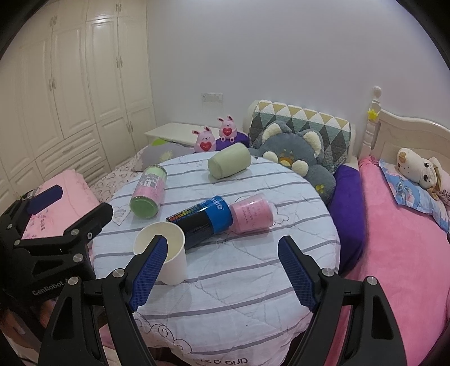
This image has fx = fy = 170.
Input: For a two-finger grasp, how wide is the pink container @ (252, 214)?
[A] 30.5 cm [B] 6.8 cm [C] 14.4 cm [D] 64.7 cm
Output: [B]
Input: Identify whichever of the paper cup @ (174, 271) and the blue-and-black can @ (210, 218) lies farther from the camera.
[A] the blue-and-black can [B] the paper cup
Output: [A]
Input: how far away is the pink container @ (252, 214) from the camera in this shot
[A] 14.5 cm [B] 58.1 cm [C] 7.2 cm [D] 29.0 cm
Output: [D]
